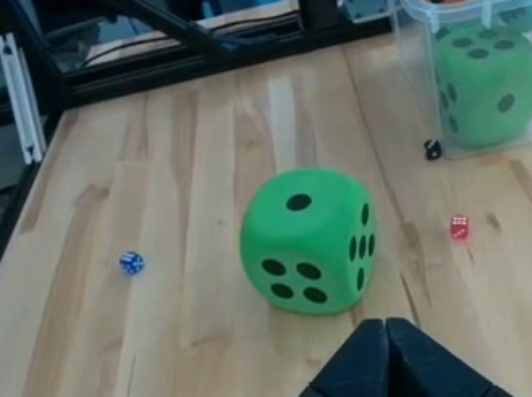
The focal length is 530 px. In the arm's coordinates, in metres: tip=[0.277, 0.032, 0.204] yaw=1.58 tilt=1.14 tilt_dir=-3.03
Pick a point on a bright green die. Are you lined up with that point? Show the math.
Bright green die: pixel (308, 221)
Where the gripper would land if it went straight down: below the picture
Error right in the picture ≈ -0.064 m
Error up in the picture ≈ 0.193 m
Picture right, in the arm's axes = (cos(yaw), sin(yaw)) = (cos(1.58), sin(1.58)) = (-0.009, 1.000)
Picture up, in the arm's axes = (-sin(yaw), cos(yaw)) = (-1.000, -0.009)
Move = error right · picture right + error up · picture up = -0.064 · (-0.009, 1.000) + 0.193 · (-1.000, -0.009) = (-0.192, -0.066) m
Target = tip + move = (0.277, 0.032) + (-0.192, -0.066) = (0.085, -0.034) m
Length of the move = √((-0.192)² + (-0.066)²) = 0.203 m
Lined up (within 0.02 m)? 0.203 ≥ 0.02, so no
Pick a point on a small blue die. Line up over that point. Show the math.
Small blue die: pixel (131, 262)
Where the gripper would land if it went straight down: below the picture
Error right in the picture ≈ -0.242 m
Error up in the picture ≈ 0.248 m
Picture right, in the arm's axes = (cos(yaw), sin(yaw)) = (cos(1.58), sin(1.58)) = (-0.009, 1.000)
Picture up, in the arm's axes = (-sin(yaw), cos(yaw)) = (-1.000, -0.009)
Move = error right · picture right + error up · picture up = -0.242 · (-0.009, 1.000) + 0.248 · (-1.000, -0.009) = (-0.246, -0.244) m
Target = tip + move = (0.277, 0.032) + (-0.246, -0.244) = (0.031, -0.212) m
Length of the move = √((-0.246)² + (-0.244)²) = 0.346 m
Lined up before the move (within 0.02 m)? 0.346 ≥ 0.02, so no
